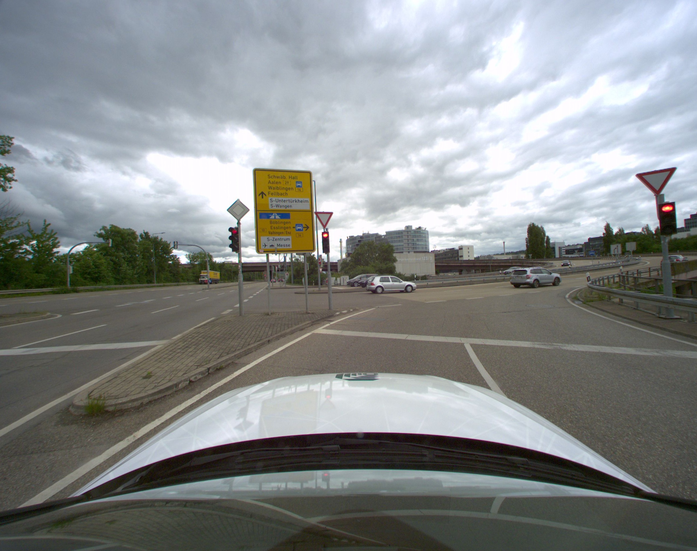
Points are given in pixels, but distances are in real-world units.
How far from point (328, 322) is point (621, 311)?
32.2ft

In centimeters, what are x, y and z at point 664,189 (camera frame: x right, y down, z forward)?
(914, -244, 765)

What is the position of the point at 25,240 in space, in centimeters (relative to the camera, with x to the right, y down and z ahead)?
(-3373, -338, 2683)

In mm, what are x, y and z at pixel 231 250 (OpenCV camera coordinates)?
(-4453, -868, 9561)

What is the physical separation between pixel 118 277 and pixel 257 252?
46.9 meters

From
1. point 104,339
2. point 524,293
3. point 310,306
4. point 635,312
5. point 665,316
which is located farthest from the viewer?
point 524,293

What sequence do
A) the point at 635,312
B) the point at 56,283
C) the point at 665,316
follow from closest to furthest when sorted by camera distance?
the point at 665,316
the point at 635,312
the point at 56,283

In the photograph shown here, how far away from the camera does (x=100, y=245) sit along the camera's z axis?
130ft

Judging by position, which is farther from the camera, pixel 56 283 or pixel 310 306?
pixel 56 283

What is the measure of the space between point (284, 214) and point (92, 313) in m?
10.5

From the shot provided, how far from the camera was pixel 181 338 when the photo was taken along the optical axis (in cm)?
591

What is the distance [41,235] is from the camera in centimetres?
2733

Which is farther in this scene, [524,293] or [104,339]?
[524,293]

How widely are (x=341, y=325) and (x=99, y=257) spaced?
47.7 metres

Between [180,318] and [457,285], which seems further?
[457,285]

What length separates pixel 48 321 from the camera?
9.72 m

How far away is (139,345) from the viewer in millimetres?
5983

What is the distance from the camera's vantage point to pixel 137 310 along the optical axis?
1304 centimetres

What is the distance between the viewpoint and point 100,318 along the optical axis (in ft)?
33.8

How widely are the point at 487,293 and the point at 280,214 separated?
1450 cm

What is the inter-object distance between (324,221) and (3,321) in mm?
11842

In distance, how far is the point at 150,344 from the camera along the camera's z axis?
6065 millimetres

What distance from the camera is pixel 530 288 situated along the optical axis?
2104cm
